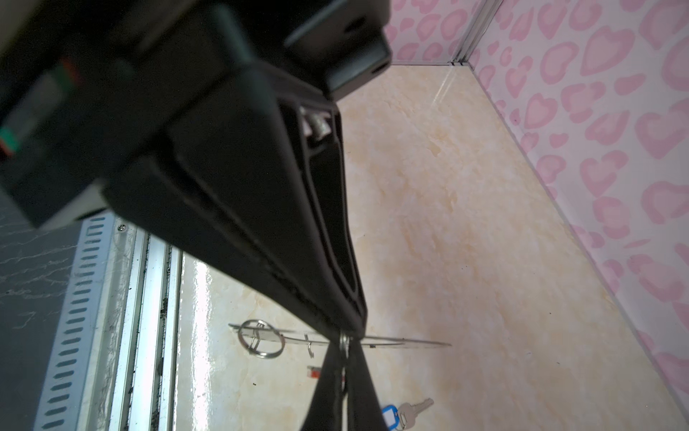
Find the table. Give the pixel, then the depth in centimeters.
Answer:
(465,223), 45.4 centimeters

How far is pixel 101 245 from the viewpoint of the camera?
1.118 feet

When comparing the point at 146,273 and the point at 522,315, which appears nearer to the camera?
the point at 146,273

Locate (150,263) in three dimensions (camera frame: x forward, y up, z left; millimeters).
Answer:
(343, -63, 273)

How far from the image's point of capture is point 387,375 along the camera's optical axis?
0.33 metres

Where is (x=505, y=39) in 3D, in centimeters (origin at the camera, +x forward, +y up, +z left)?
(60.8, 41.7, -41.1)

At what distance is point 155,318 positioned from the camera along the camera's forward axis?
1.038 feet

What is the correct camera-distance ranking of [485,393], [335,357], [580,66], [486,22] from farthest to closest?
[486,22]
[580,66]
[485,393]
[335,357]

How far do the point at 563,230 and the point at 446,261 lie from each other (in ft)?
0.91

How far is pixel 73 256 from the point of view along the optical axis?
1.079 feet

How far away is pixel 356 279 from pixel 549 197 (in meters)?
0.61

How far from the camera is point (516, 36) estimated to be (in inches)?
22.87

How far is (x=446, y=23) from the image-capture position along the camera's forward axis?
0.66m

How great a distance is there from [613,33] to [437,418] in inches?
25.91

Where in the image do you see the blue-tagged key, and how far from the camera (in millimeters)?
(408, 411), 314 millimeters

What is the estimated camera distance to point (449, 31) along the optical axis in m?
0.67

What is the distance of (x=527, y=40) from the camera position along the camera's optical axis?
1.828ft

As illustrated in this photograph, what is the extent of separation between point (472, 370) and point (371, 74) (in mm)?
407

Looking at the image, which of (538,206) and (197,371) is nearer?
(197,371)
